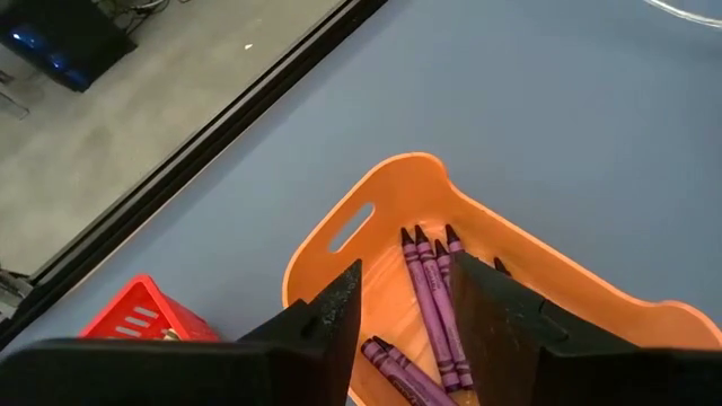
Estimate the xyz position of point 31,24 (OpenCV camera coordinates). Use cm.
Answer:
(-166.1, -91.1, 181.1)

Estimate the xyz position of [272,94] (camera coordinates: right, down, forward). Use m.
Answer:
(-0.081, -0.099, 0.321)

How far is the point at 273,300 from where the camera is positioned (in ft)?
0.78

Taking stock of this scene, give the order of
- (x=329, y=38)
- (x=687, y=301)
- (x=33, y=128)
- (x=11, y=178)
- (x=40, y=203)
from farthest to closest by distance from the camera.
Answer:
(x=33, y=128) > (x=11, y=178) > (x=40, y=203) > (x=329, y=38) > (x=687, y=301)

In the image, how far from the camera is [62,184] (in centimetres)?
177.9

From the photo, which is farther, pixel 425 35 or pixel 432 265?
pixel 425 35

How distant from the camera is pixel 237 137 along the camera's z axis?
320 mm

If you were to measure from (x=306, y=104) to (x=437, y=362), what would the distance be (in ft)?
0.74

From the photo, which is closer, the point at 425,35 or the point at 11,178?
the point at 425,35

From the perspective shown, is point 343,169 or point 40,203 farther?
point 40,203

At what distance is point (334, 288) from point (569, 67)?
0.837ft

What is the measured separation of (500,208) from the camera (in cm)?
22.2

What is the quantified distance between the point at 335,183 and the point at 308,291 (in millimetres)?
101

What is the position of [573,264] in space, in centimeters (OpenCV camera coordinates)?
(9.1, 2.5, 15.8)

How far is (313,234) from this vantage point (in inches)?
7.07

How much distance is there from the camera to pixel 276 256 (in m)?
0.25

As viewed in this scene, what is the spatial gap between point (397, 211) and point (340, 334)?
146 mm

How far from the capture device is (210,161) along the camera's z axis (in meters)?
0.32

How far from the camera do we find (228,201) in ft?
0.95

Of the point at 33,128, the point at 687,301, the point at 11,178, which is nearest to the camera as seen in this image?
the point at 687,301

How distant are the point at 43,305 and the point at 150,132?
171.1cm

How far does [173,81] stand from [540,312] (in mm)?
2198

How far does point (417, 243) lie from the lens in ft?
0.71
